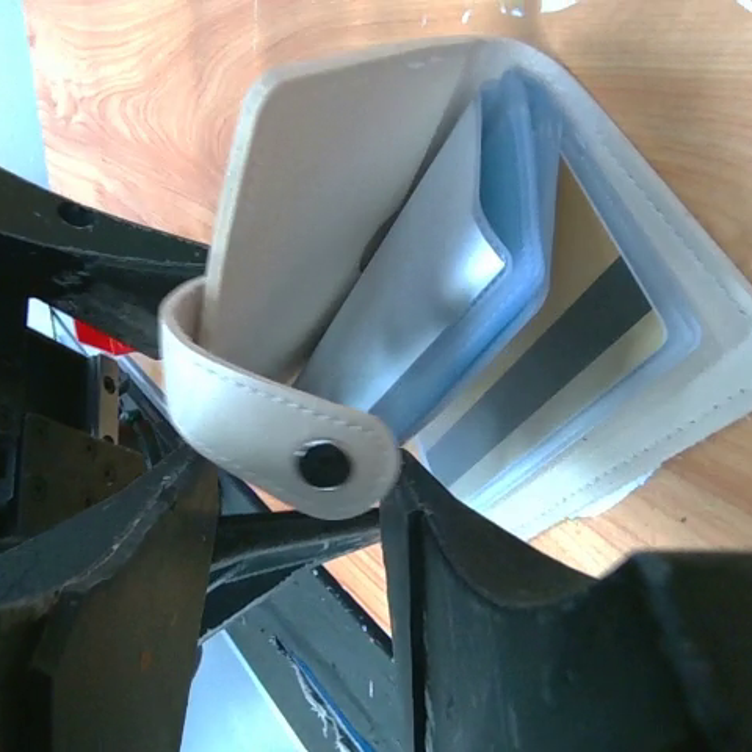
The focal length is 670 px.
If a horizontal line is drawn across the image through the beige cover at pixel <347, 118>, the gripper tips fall below it.
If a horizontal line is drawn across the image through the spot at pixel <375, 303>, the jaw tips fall below it.
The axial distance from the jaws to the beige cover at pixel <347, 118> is 2.8 cm.
